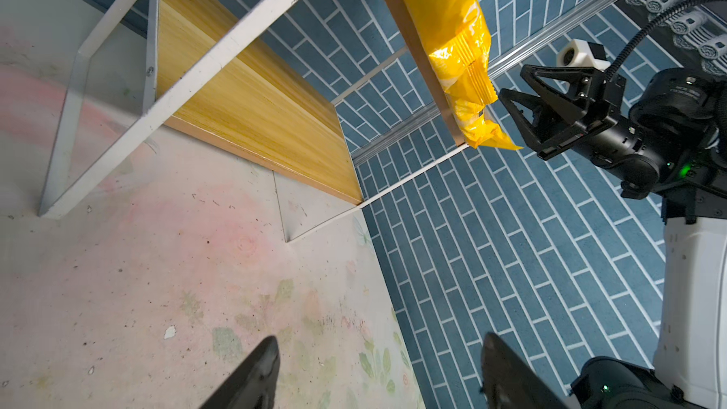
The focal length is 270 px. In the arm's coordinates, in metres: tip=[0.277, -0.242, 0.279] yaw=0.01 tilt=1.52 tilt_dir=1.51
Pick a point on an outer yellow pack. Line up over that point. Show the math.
Outer yellow pack: pixel (444, 9)
Going straight down, the gripper lands: below the picture
Error right in the picture ≈ -0.058 m
Error up in the picture ≈ 0.117 m
Picture right, in the arm's axes = (cos(yaw), sin(yaw)) = (cos(0.01), sin(0.01)) = (1.000, 0.010)
Picture up, in the arm's axes = (-sin(yaw), cos(yaw)) = (-0.010, 1.000)
Move = error right × picture right + error up × picture up = -0.058 × (1.000, 0.010) + 0.117 × (-0.010, 1.000) = (-0.059, 0.116) m
Target = tip + move = (0.277, -0.242) + (-0.059, 0.116) = (0.218, -0.126) m
Distance to move = √((-0.059)² + 0.116²) = 0.130 m
Lined up already (within 0.02 m)? 0.130 ≥ 0.02, so no
